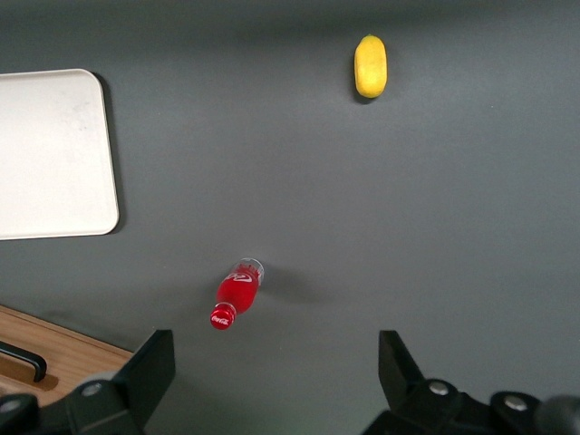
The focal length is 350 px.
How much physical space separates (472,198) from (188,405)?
0.63m

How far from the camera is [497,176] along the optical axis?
0.57 metres

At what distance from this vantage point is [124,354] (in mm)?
610

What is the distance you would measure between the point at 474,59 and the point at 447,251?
0.31 m

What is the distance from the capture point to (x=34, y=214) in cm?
60.2

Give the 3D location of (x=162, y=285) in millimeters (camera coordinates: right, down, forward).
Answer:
(-232, 120, 615)

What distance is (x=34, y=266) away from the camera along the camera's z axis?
615 millimetres

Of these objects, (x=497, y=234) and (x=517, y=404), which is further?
(x=497, y=234)

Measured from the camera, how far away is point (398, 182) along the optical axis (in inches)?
22.71

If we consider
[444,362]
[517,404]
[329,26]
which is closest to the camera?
[517,404]

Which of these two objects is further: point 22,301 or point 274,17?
point 22,301

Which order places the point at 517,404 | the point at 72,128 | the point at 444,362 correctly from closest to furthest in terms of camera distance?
the point at 517,404
the point at 72,128
the point at 444,362

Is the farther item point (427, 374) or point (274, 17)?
point (427, 374)

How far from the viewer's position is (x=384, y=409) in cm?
63.4

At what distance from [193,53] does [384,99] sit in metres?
0.32

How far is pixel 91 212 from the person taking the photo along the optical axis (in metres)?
0.60

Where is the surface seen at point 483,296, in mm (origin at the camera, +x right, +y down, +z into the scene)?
(328, 137, 601)

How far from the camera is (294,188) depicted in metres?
0.58

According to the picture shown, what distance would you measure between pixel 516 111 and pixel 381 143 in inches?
8.68

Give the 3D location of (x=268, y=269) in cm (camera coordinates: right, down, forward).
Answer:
(-4.4, 8.9, 60.3)

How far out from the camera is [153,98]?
0.57 m

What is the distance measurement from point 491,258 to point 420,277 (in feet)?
0.41

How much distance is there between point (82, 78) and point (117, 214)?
229mm
